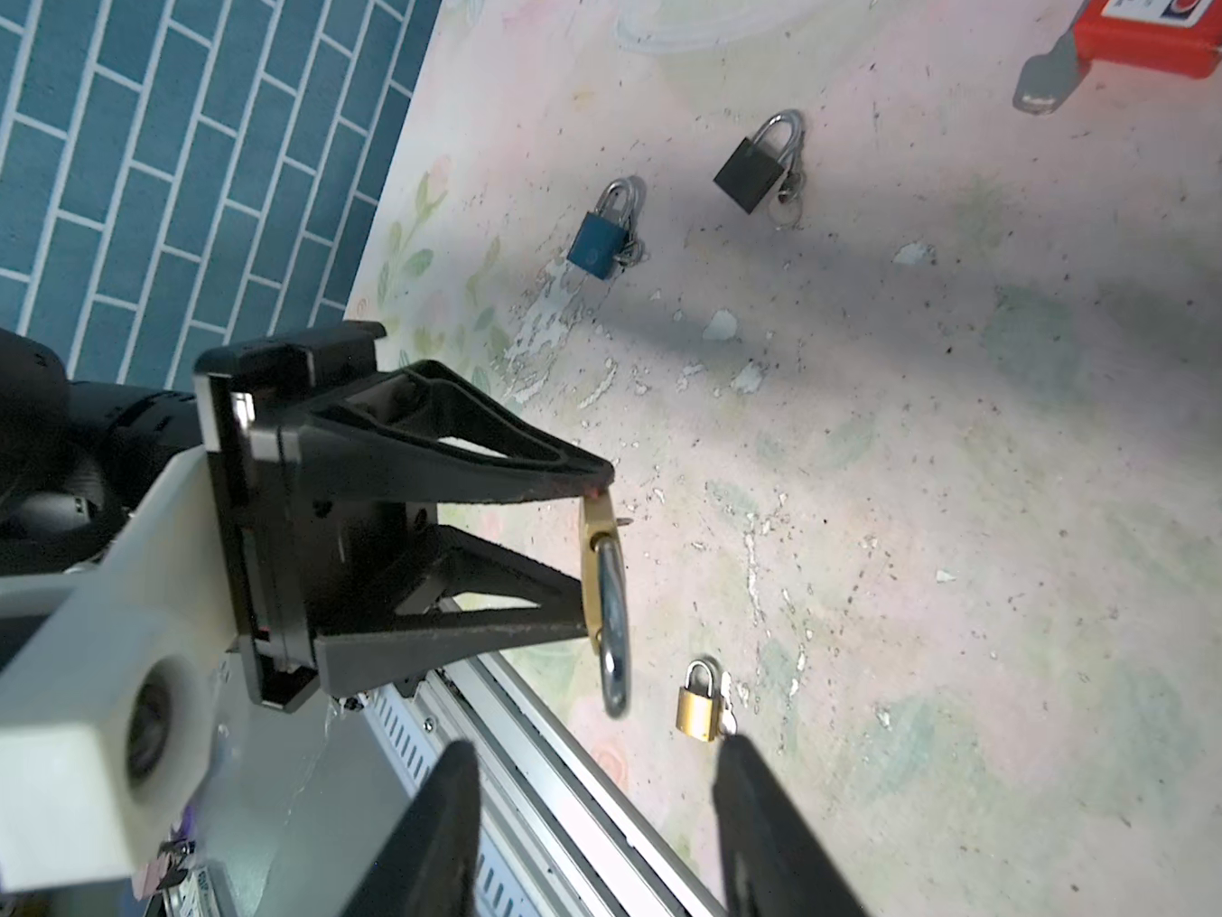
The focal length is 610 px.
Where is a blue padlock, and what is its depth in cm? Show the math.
Pixel: (605, 245)
Edge pixels: (593, 273), (637, 185)
Span in the image = sqrt((637 - 593)^2 + (273 - 185)^2) = 98 px
Real span ≈ 6.2 cm
Distance from the camera = focal length * real span / span in the image = 610 * 6.2 / 98 = 38.6 cm
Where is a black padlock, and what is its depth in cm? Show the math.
Pixel: (750, 173)
Edge pixels: (746, 138), (799, 188)
Span in the image = sqrt((799 - 746)^2 + (188 - 138)^2) = 73 px
Real span ≈ 4.0 cm
Distance from the camera = focal length * real span / span in the image = 610 * 4.0 / 73 = 33.4 cm
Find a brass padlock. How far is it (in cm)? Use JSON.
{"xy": [702, 707], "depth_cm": 31.2}
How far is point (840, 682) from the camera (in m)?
0.277
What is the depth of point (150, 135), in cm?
58.1
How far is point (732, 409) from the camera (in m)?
0.336
